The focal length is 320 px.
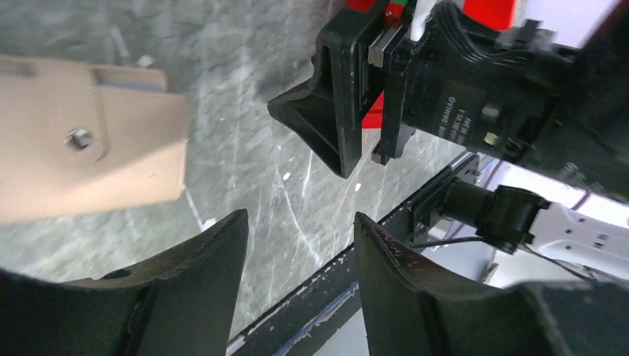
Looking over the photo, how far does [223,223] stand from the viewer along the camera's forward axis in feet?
0.399

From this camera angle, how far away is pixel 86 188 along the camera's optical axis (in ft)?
0.540

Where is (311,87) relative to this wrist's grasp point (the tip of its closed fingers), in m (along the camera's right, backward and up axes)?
(0.005, -0.006, 0.063)

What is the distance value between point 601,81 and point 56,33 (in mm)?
229

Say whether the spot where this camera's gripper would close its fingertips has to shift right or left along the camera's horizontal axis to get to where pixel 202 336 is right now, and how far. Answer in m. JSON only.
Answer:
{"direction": "left", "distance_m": 0.025}

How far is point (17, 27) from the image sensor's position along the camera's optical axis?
0.485ft

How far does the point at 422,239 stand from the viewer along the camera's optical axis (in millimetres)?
508

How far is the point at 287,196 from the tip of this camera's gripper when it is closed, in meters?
0.149

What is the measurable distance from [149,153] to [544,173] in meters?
0.199

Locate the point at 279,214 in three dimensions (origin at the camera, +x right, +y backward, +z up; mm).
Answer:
(-32, -297, -32)

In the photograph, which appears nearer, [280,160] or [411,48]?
[411,48]

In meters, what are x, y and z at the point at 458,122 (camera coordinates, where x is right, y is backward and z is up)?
(0.068, -0.149, 0.027)

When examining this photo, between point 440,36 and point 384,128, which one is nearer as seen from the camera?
point 440,36

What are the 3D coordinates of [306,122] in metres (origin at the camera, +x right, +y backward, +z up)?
(-0.004, -0.202, 0.036)

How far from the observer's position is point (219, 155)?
23.8cm

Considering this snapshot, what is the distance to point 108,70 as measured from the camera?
0.565 feet

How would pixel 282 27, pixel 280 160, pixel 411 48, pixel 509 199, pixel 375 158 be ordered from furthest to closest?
pixel 509 199
pixel 280 160
pixel 282 27
pixel 375 158
pixel 411 48

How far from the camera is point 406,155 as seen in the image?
41.2cm

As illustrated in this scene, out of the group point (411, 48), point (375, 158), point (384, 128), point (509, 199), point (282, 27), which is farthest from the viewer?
point (509, 199)

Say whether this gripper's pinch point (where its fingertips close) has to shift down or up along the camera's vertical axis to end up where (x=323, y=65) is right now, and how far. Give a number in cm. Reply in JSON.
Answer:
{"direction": "up", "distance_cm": 6.7}

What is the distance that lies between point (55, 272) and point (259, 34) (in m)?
0.202

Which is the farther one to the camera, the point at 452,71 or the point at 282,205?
the point at 282,205

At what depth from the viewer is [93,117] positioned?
0.512 feet

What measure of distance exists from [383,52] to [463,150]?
46.0cm

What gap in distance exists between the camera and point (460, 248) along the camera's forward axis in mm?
671

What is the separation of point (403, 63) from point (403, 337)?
0.102 m

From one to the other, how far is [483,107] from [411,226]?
0.359 meters
